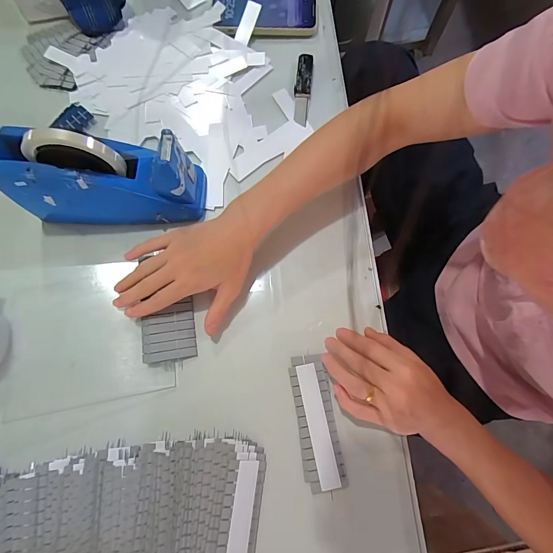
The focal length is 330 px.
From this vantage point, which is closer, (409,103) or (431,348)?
(409,103)

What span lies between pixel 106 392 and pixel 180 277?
0.159m

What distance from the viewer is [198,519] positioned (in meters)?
0.317

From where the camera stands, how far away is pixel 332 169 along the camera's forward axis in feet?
1.149

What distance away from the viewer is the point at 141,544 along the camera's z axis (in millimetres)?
315

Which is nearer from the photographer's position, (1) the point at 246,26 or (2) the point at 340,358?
(2) the point at 340,358

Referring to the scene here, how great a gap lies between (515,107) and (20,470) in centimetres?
57.5

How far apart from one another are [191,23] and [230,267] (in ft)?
1.358

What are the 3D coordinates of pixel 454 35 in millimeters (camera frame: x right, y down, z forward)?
(762, -1028, 1393)

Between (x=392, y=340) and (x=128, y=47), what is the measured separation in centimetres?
56.6

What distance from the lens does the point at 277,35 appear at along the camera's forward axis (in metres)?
0.503

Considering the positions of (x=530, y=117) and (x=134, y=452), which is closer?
(x=530, y=117)

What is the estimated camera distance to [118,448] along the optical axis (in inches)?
13.59

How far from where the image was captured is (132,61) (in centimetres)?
48.6

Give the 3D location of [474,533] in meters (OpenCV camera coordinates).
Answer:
(0.439, 0.569, 0.722)

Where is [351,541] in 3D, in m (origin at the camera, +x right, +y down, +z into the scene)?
(0.076, 0.267, 0.329)

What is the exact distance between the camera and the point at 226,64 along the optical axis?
19.11 inches

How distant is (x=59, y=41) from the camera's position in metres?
0.501

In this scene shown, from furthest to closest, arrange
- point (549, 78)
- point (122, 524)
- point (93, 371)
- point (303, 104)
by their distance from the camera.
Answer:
point (303, 104) → point (93, 371) → point (122, 524) → point (549, 78)

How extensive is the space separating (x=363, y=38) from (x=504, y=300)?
1.306 m

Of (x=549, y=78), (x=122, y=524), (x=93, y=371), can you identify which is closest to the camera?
(x=549, y=78)

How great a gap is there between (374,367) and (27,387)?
390 millimetres

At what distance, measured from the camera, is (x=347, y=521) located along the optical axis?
332 mm
